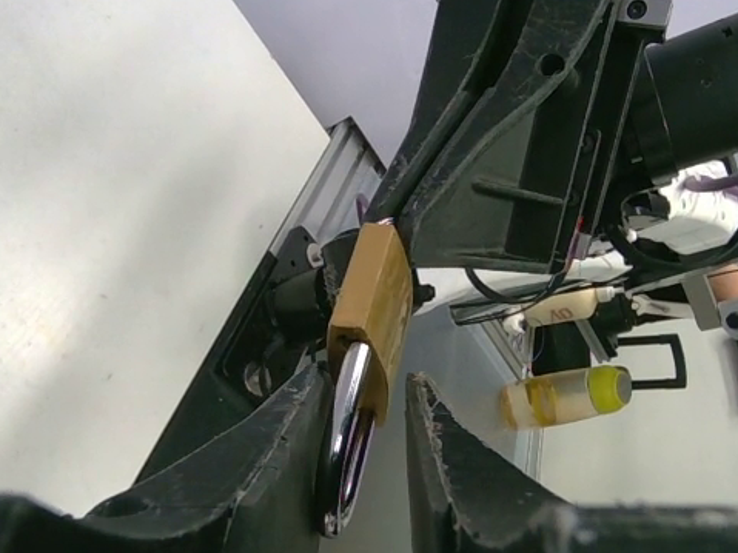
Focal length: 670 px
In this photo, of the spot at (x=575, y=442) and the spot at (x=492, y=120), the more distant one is the spot at (x=575, y=442).
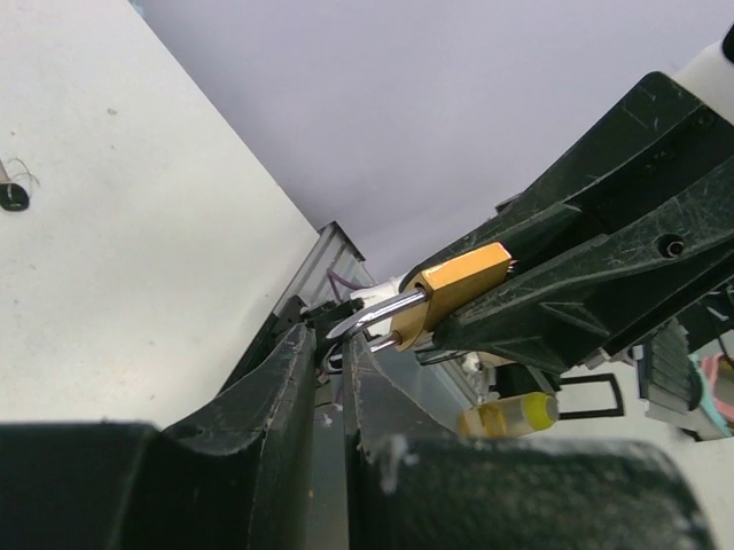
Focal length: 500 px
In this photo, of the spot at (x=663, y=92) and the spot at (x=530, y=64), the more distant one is the spot at (x=530, y=64).
